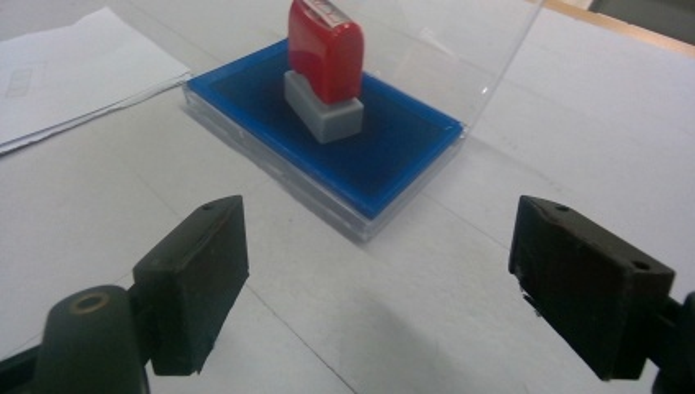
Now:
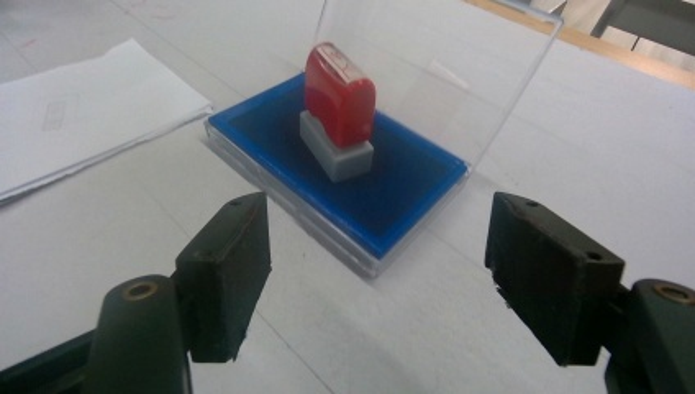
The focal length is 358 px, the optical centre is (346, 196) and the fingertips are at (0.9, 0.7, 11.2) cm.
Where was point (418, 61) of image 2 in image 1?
[407, 27]
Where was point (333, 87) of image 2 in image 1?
[317, 36]
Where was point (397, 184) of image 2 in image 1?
[389, 145]
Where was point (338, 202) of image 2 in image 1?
[327, 164]
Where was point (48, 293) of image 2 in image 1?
[6, 263]
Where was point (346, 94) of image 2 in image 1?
[331, 40]
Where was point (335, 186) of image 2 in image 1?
[323, 147]
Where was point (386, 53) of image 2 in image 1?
[373, 20]
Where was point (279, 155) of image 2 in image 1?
[264, 118]
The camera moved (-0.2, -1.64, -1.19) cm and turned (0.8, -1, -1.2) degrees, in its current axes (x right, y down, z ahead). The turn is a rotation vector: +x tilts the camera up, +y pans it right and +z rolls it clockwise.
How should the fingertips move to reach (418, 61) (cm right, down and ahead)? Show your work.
Same point in image 1: (407, 27)
Lens distortion: small
Without the rotation = (407, 27) rotated by (-0.8, 1, 1.2) degrees = (417, 34)
Shift in y = 34 − 61 = -27 px
Pixels from centre = 34 − 196 = -162 px
Depth = (focal length × move down − pixels from centre × move ahead) ÷ shift = (358 × (-1.64) − (-162) × (-1.19)) ÷ (-27) = (-587.12 − 192.78) ÷ (-27) = -779.9 ÷ (-27) = 28.9 cm
Right of the camera = (x − centre x) × depth ÷ focal length = (418 − 346) × 28.9 ÷ 358 = 5.8 cm
Down from the camera = (y − centre y) × depth ÷ focal length = (61 − 196) × 28.9 ÷ 358 = -10.9 cm
Offset = (right, down, depth) − fingertips = (5.8, -10.9, 28.9) − (0.9, 0.7, 11.2) = (4.9, -11.6, 17.7) cm
Is that point where the fingertips would close? no
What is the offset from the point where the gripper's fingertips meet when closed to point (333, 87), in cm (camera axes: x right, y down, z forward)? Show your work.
Same point in image 1: (317, 36)
Lens distortion: small
Without the rotation = (317, 36) rotated by (-0.8, 1, 1.2) degrees = (327, 42)
Shift in y = 42 − 87 = -45 px
Pixels from centre = 42 − 196 = -154 px
Depth = (focal length × move down − pixels from centre × move ahead) ÷ shift = (358 × (-1.64) − (-154) × (-1.19)) ÷ (-45) = (-587.12 − 183.26) ÷ (-45) = -770.38 ÷ (-45) = 17.1 cm
Right of the camera = (x − centre x) × depth ÷ focal length = (333 − 346) × 17.1 ÷ 358 = -0.6 cm
Down from the camera = (y − centre y) × depth ÷ focal length = (87 − 196) × 17.1 ÷ 358 = -5.2 cm
Offset = (right, down, depth) − fingertips = (-0.6, -5.2, 17.1) − (0.9, 0.7, 11.2) = (-1.5, -5.9, 5.9) cm
Is that point where the fingertips would close? no
